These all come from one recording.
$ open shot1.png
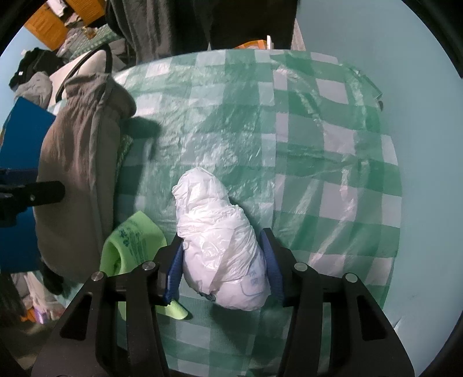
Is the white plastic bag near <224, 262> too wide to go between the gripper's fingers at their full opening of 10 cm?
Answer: no
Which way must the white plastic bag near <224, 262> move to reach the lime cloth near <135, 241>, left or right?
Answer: left
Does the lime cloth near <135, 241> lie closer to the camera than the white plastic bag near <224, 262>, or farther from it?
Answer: farther
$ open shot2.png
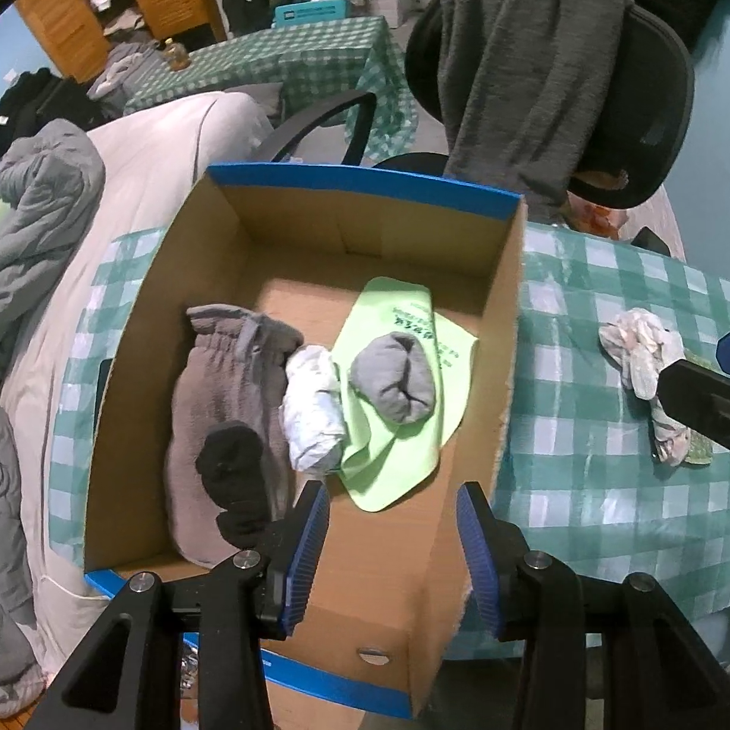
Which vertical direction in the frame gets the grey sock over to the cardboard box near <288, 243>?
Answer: up
